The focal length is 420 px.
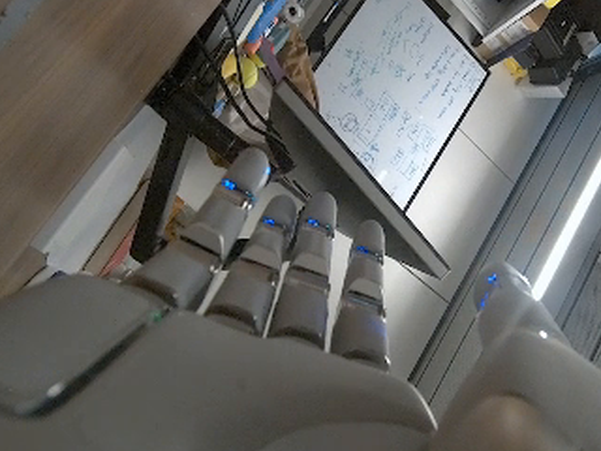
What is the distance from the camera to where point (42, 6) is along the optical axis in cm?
25.9

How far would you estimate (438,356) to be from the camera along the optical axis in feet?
7.740

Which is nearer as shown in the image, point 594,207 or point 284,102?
point 284,102

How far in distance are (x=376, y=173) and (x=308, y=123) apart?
1.642 metres

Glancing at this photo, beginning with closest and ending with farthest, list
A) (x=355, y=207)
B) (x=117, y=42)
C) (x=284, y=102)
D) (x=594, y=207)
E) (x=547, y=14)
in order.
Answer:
1. (x=117, y=42)
2. (x=284, y=102)
3. (x=355, y=207)
4. (x=594, y=207)
5. (x=547, y=14)

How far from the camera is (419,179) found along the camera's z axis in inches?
89.19

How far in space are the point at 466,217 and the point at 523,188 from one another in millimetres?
432

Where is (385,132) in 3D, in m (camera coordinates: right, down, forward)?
(0.479, -0.470, 2.237)

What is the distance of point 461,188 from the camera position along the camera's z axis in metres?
2.608

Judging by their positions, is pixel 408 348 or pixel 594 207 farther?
pixel 408 348

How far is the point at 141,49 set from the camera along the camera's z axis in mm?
411

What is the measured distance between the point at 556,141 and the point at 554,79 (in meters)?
0.385

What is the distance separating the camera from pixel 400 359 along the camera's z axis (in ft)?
8.178

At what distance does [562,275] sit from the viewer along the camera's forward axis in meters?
1.771

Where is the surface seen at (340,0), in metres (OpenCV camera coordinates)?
(0.234, -1.110, 2.256)

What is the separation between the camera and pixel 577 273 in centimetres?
177.6

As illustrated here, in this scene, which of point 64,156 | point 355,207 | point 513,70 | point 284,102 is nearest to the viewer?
point 64,156

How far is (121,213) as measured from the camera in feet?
3.164

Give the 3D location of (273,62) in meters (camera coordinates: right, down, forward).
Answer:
(-0.033, -0.219, 0.632)

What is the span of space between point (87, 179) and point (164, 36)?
0.177 meters

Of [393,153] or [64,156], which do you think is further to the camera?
[393,153]

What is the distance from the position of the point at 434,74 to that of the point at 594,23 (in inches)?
39.41

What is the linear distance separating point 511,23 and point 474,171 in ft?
2.772
